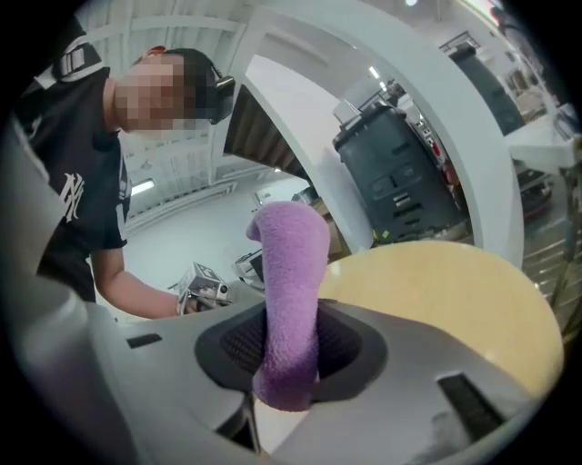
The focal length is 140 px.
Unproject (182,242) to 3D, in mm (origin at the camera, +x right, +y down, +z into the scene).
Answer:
(-2224, 236, 2389)

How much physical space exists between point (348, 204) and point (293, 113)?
0.961 meters

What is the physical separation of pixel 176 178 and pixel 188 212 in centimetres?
82.4

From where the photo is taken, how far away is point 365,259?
357 millimetres

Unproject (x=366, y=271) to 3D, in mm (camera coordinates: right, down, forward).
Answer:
(183, 98, 302)

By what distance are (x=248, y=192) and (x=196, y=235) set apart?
1596 mm

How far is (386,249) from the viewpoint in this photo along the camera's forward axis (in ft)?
1.081

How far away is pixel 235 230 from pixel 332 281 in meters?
2.911

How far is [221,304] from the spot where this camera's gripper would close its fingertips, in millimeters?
196

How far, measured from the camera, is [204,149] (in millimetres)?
1644

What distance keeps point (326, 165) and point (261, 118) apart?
56.55 inches

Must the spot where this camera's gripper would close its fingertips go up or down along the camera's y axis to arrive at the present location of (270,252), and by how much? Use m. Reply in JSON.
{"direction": "up", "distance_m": 0.038}

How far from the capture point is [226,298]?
0.804ft

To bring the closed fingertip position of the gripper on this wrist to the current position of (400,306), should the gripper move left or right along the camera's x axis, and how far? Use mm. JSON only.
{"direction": "right", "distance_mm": 171}

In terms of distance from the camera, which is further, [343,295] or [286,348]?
[343,295]

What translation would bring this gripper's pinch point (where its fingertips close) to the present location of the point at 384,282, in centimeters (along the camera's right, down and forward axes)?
(18.8, 4.9, 12.2)

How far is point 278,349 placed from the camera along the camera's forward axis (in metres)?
0.076

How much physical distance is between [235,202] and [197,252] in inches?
54.84

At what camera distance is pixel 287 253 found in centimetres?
8.6

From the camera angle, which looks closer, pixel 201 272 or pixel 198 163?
pixel 201 272

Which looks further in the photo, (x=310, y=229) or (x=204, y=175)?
(x=204, y=175)

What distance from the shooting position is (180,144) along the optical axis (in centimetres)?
144.1

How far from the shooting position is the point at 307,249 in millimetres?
89

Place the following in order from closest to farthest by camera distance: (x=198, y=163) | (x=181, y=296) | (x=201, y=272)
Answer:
(x=181, y=296), (x=201, y=272), (x=198, y=163)

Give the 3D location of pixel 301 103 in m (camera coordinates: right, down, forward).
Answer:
(0.110, -1.355, 1.164)

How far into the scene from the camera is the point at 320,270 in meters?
0.092

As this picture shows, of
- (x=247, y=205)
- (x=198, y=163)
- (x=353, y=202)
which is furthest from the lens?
(x=247, y=205)
